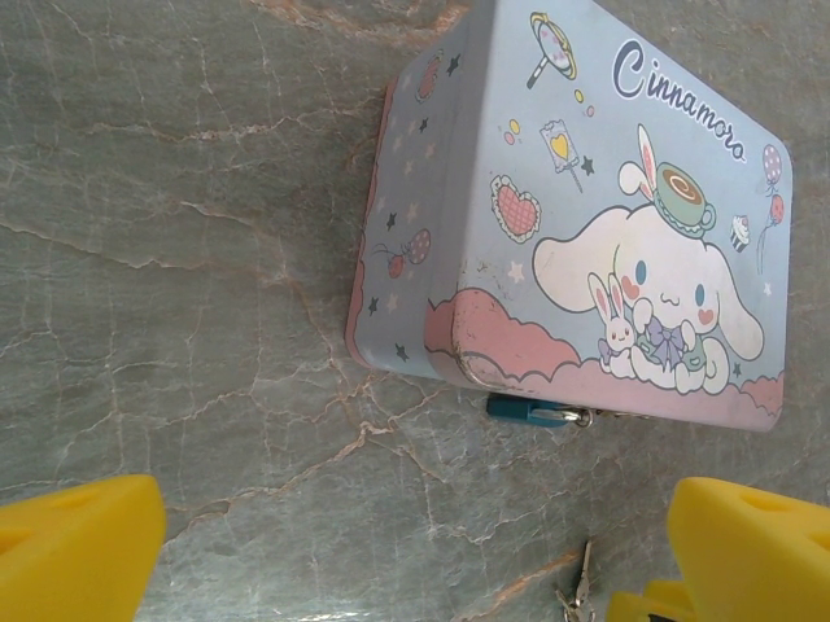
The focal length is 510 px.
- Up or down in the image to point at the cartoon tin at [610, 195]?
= up
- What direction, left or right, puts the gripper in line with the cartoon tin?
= right
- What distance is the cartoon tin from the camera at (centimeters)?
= 16.3
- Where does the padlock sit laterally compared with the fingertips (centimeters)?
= right by 4.5
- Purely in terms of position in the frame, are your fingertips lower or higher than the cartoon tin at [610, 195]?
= lower
